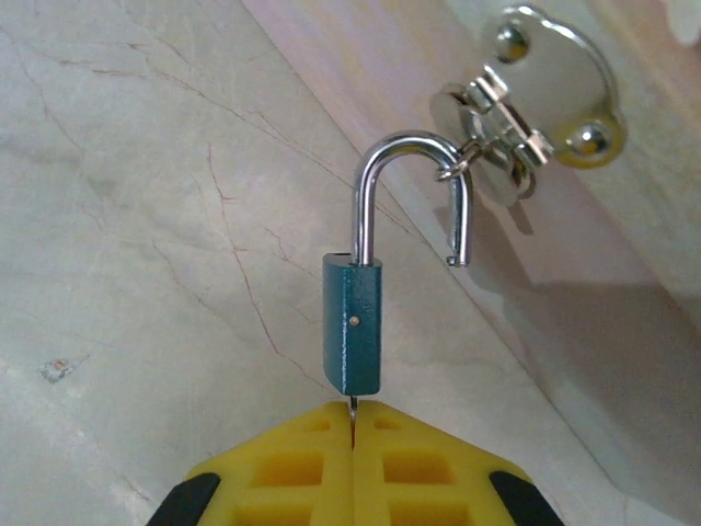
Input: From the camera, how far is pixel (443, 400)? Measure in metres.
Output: 0.125 m
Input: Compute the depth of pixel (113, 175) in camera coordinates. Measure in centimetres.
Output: 11.5 cm
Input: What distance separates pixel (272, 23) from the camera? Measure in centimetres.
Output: 12.6 cm
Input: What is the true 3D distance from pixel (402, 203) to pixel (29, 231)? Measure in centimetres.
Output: 10.1 cm
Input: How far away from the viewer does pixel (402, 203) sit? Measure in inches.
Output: 5.1 in
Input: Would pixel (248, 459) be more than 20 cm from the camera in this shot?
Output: no
